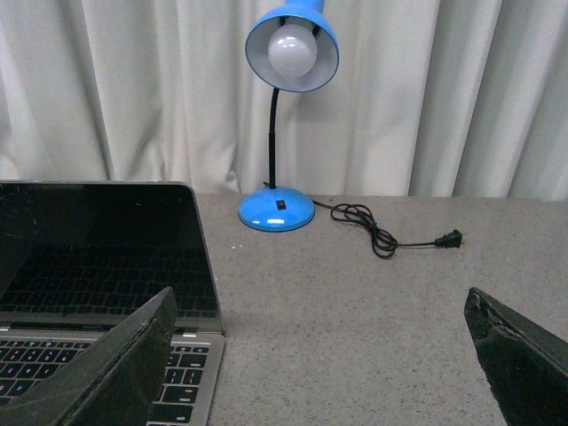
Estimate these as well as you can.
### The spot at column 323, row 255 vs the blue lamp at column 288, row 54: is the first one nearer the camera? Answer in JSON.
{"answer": false}

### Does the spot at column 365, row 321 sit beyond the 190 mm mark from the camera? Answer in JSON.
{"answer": true}

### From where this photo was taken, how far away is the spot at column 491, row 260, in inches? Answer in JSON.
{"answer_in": 20.6}

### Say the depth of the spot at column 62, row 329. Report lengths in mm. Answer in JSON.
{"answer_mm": 413}

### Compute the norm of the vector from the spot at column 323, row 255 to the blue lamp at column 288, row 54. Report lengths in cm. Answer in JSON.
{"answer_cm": 28.3}

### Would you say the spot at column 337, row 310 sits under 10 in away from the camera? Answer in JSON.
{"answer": false}

